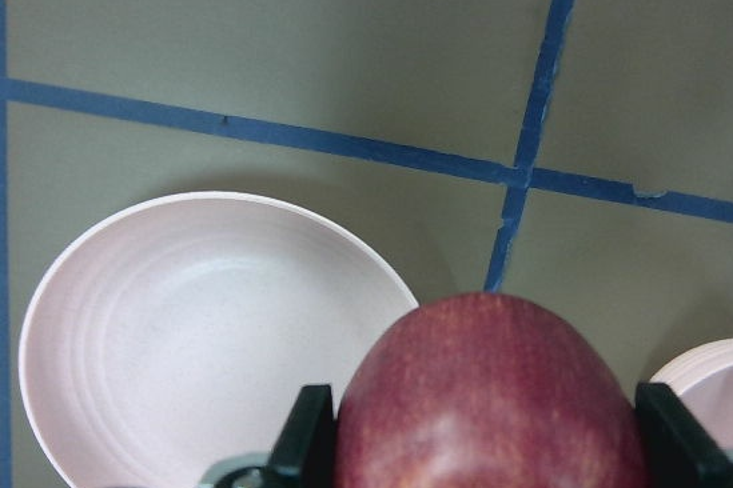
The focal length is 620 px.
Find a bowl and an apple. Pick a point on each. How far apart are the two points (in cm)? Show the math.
Bowl: pixel (179, 324), depth ≈ 30.7 cm
Apple: pixel (490, 464), depth ≈ 10.6 cm
Gap in the image plane ≈ 13.6 cm
Depth gap = 30.7 - 10.6 = 20.1 cm
Straight-line distance = √(gap in the image plane² + depth gap²) = √(13.6² + 20.1²) = 24.3 cm
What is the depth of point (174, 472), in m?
0.328
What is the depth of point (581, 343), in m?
0.139
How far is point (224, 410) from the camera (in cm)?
32.1
